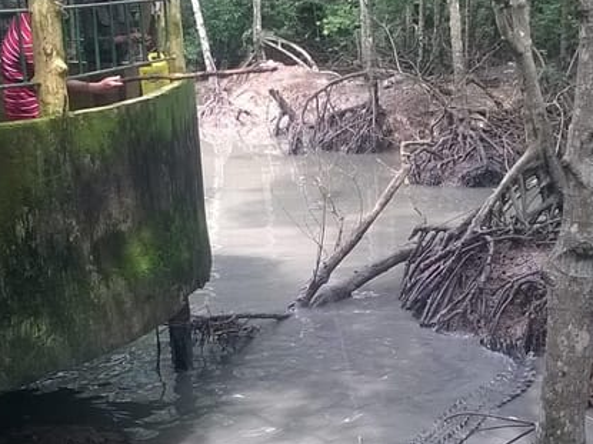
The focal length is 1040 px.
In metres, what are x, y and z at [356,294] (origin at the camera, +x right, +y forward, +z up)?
(0.67, 11.52, -0.81)

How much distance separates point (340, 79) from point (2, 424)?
13141 millimetres

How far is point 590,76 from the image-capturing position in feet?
10.6

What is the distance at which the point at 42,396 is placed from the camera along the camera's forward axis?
8825 mm

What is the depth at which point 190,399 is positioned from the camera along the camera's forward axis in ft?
29.0

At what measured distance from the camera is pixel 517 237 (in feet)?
34.6

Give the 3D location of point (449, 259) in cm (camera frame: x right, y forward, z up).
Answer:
(157, 1060, -38)

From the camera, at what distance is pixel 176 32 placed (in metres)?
8.88

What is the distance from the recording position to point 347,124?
2131 cm

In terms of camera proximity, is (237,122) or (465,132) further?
(237,122)

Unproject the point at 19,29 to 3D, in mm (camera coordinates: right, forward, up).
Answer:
(-1914, 7345, 1333)

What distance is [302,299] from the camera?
11.2 meters

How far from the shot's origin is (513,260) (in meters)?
10.4

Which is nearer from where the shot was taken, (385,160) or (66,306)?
(66,306)

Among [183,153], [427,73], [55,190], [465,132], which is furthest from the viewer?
[427,73]

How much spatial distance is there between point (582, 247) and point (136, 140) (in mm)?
4837

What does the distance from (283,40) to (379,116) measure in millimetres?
6850

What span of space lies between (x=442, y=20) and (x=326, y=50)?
5.95 m

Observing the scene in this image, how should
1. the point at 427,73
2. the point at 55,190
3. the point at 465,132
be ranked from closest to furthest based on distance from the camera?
1. the point at 55,190
2. the point at 465,132
3. the point at 427,73

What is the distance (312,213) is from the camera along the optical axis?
1589 centimetres

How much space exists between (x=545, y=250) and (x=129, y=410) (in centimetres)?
444

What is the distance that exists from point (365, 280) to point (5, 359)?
5.43 metres

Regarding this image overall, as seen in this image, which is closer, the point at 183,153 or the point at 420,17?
the point at 183,153
